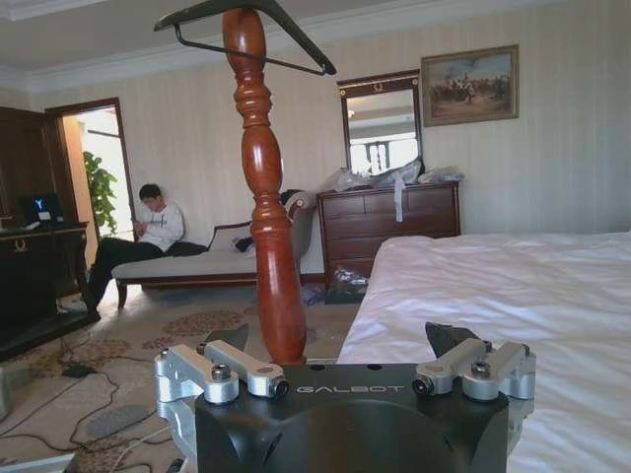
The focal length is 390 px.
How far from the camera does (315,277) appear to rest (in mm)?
3951

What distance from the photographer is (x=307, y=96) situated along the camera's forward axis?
3.74 m

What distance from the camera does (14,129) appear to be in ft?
12.99

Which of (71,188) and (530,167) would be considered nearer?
(530,167)

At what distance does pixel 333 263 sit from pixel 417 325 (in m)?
2.69

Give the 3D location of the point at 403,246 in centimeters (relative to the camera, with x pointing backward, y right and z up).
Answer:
(-159.8, 35.5, -2.1)

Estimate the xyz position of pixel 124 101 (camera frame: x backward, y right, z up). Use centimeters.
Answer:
(-415.1, -207.6, 150.7)

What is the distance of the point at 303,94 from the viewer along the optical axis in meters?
3.74

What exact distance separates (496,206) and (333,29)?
2237 millimetres

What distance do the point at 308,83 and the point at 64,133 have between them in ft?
9.58

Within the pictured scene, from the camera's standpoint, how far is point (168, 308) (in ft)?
11.14

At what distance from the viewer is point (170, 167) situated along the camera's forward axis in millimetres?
4143

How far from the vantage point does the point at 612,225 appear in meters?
3.37

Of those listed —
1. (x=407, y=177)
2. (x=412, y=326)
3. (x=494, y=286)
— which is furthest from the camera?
(x=407, y=177)

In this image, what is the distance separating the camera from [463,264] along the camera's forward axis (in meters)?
1.20

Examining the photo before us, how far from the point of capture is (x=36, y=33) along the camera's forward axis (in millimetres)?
3423

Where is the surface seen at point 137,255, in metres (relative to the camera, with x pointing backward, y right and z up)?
(-3.687, -1.715, -0.133)

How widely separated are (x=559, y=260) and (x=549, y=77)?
9.543ft

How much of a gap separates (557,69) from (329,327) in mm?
2937

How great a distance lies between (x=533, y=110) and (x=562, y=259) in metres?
2.77

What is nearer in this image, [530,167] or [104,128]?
[530,167]

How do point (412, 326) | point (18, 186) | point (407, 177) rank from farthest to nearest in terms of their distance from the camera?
point (18, 186), point (407, 177), point (412, 326)

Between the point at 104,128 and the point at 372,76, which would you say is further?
the point at 104,128
